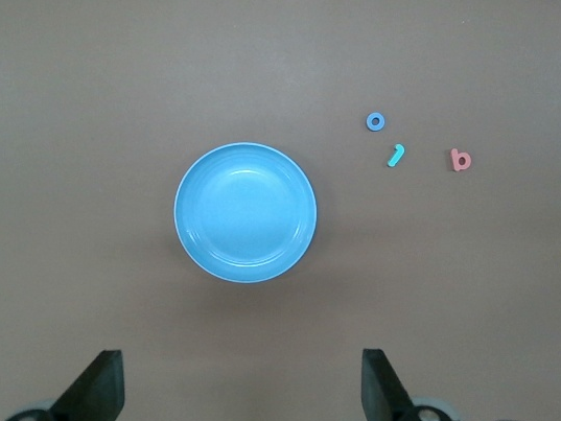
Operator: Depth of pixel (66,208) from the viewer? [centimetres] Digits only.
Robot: 57.8
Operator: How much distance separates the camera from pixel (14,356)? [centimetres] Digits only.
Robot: 61.3
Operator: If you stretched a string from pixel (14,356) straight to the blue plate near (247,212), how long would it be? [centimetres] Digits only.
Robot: 42.8
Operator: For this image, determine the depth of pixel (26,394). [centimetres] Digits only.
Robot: 62.3
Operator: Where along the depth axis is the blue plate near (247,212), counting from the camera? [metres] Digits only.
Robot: 0.581
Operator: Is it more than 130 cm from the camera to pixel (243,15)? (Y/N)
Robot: N
